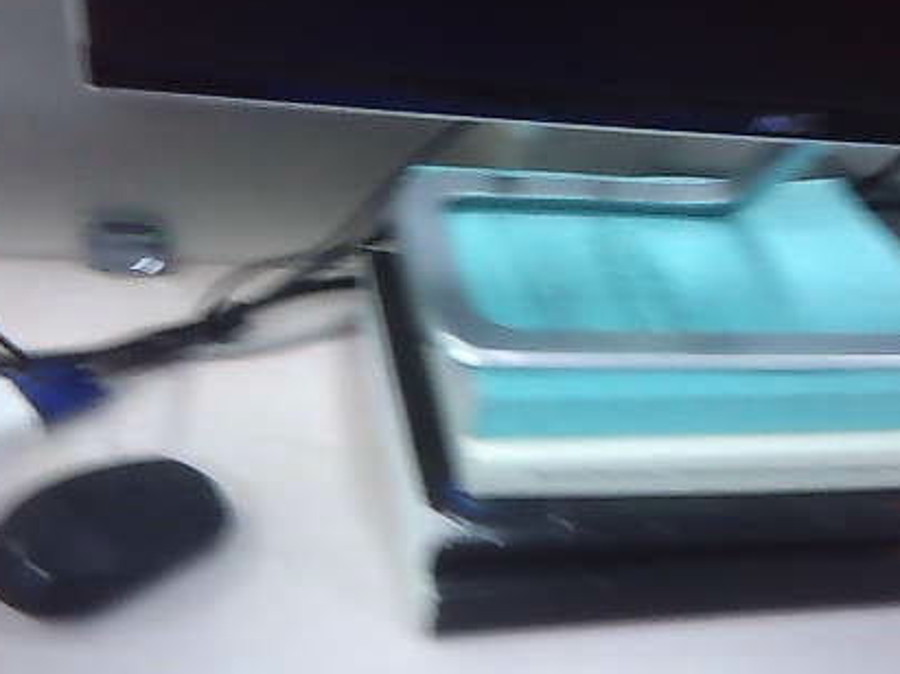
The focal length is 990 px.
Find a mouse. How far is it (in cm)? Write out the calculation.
Location: (104, 530)
Opposite edges: (71, 475), (132, 598)
Size in the image = √((132 − 71)² + (598 − 475)²) = 137 px
True size ≈ 5.8 cm
Distance from the camera = focal length × true size / size in the image = 990 × 5.8 / 137 = 41.9 cm
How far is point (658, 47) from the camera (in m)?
0.372
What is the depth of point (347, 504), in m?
0.465
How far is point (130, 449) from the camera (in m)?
0.466
